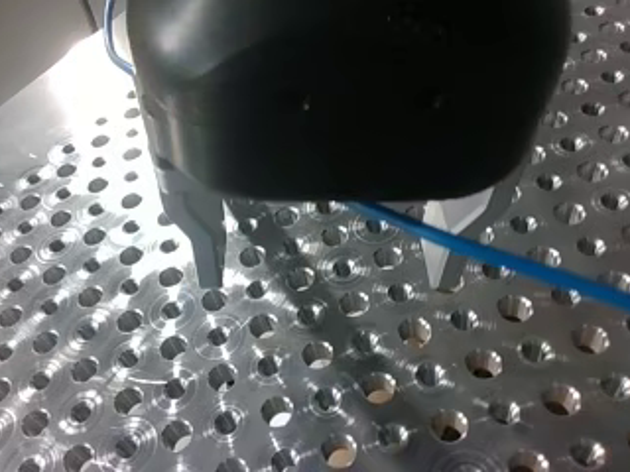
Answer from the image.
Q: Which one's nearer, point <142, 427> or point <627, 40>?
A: point <142, 427>
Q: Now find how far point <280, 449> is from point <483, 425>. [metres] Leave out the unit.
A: 0.052
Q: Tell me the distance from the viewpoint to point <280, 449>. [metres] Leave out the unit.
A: 0.156
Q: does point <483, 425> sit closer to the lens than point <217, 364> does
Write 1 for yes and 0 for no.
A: 1
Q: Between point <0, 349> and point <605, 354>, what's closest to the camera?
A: point <605, 354>
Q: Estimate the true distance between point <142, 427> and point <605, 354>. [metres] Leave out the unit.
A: 0.126
